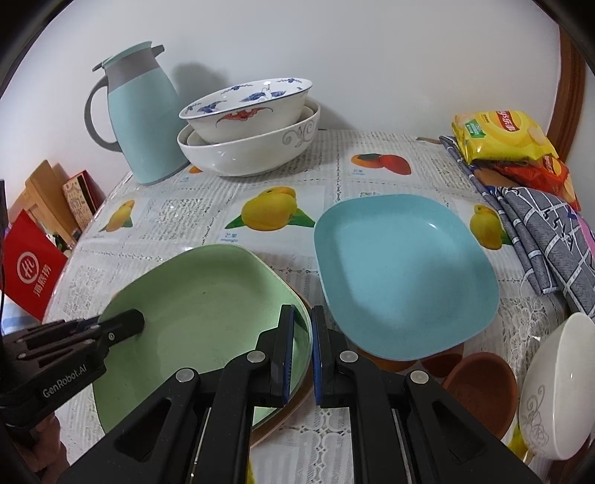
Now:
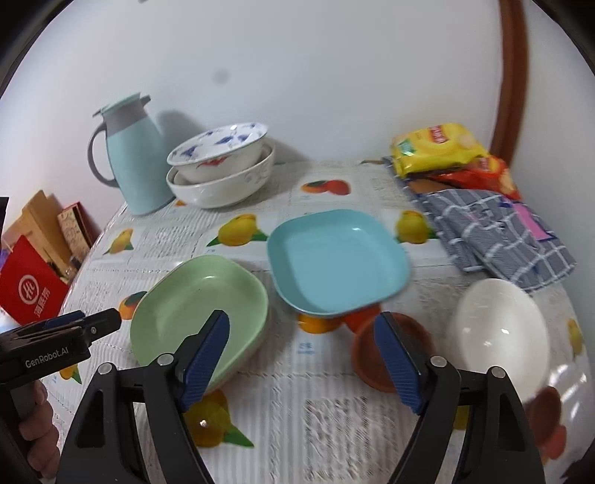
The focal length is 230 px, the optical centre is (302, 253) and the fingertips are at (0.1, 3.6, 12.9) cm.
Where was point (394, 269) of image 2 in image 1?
[479, 283]
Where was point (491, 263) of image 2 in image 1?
[571, 290]
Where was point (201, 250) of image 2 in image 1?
[217, 234]
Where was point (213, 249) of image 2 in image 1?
[234, 233]
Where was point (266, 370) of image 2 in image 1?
[307, 422]
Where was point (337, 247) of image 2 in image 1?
[407, 245]
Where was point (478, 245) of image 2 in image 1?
[561, 265]
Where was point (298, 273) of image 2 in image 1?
[353, 278]
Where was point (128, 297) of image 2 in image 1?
[120, 290]
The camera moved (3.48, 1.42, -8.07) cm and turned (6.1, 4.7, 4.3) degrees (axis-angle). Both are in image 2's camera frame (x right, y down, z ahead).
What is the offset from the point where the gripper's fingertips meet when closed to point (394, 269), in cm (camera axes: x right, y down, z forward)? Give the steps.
Match in image 1: (479, 283)
Lens distortion: too large to triangulate
Depth ~ 23.1 cm
Right of the camera ~ 9.9 cm
Down from the camera ~ 1.7 cm
From the fingertips = (right, down, depth) - fingertips = (9.9, 1.7, 23.1) - (0.1, 3.6, 12.9) = (9.8, -1.9, 10.2) cm
If I closed now, would that point be between the fingertips? no
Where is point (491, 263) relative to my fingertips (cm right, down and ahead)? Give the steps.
Match in image 1: (571, 290)
Lens distortion: too large to triangulate
Depth ~ 18.6 cm
Right of the camera ~ 20.6 cm
Down from the camera ~ 1.1 cm
From the fingertips = (right, down, depth) - fingertips = (20.6, 1.1, 18.6) - (0.1, 3.6, 12.9) = (20.5, -2.5, 5.7) cm
If I closed now, would that point be between the fingertips? no
